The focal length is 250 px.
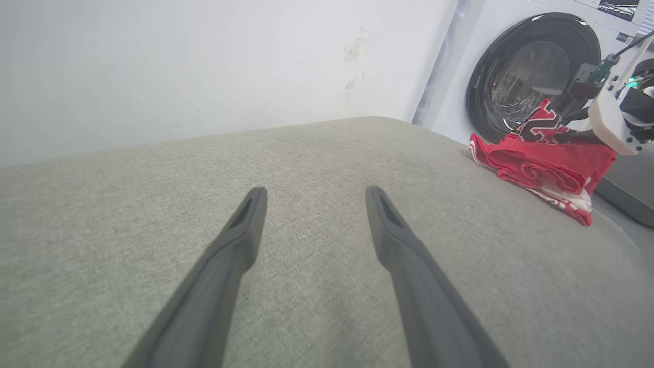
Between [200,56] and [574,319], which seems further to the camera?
[200,56]

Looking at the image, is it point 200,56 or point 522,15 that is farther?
point 522,15

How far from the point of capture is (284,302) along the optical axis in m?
0.136

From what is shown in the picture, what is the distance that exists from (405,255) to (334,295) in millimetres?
90

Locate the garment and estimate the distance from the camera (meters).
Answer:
(546, 163), 0.340 meters

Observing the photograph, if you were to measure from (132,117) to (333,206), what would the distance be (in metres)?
0.399

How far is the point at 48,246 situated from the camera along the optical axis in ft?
0.443

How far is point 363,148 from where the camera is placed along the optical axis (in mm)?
358

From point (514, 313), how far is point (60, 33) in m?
0.572

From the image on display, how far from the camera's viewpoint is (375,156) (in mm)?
339

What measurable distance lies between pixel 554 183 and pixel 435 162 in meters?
0.166

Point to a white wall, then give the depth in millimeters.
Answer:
(204,61), 450 millimeters

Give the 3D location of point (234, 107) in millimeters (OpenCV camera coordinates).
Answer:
(-195, -138, 530)

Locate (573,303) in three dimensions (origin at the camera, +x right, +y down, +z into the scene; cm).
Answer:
(19.5, 10.5, 18.6)

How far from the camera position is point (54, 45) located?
30.9 cm

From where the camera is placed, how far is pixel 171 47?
40.6cm

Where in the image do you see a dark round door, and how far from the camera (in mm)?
(531, 76), 918 mm

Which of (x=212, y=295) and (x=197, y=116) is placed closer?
(x=212, y=295)

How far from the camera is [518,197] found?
0.327 meters

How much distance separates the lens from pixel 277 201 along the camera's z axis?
0.690 feet
